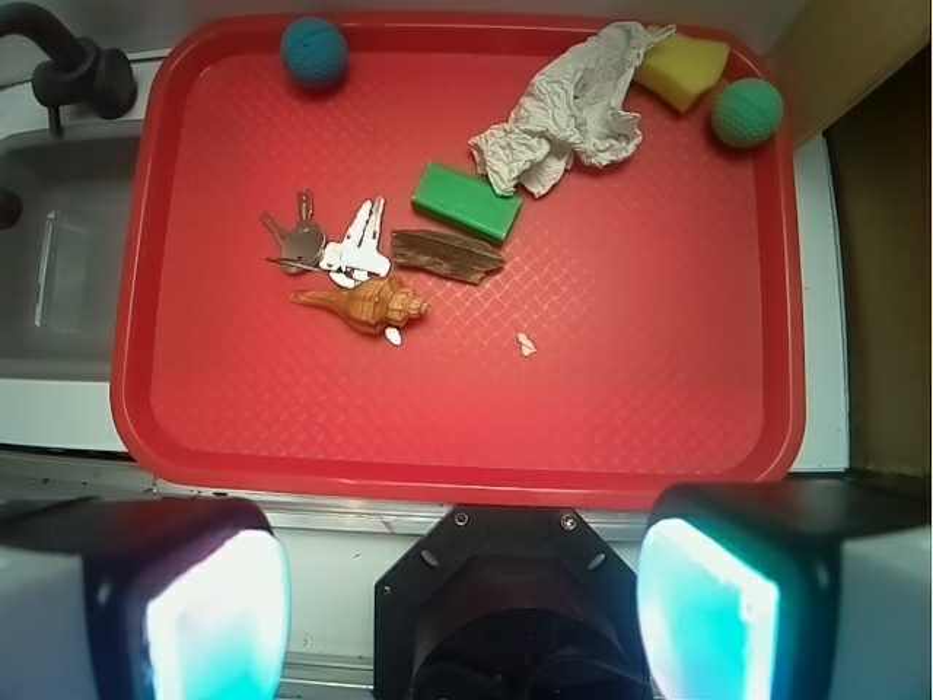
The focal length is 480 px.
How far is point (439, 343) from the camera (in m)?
0.288
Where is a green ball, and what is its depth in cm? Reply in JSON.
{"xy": [750, 108], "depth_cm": 26.9}
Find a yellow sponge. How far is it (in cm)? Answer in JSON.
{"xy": [681, 66], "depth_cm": 28.5}
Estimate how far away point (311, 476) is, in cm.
27.2
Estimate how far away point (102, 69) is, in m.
0.289
